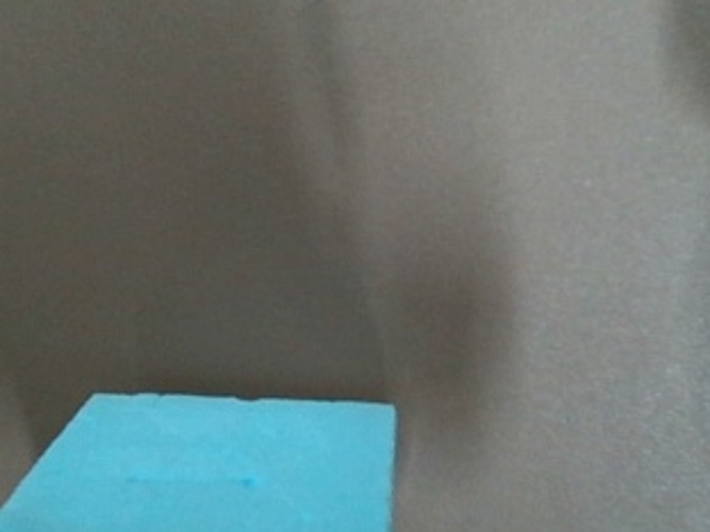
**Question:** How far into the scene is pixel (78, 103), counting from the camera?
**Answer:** 17.3 cm

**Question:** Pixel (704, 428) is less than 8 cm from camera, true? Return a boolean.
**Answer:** false

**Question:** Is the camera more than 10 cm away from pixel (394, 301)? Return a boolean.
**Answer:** true

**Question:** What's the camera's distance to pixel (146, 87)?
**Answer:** 17.1 cm

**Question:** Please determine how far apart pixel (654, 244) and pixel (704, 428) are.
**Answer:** 3.7 cm

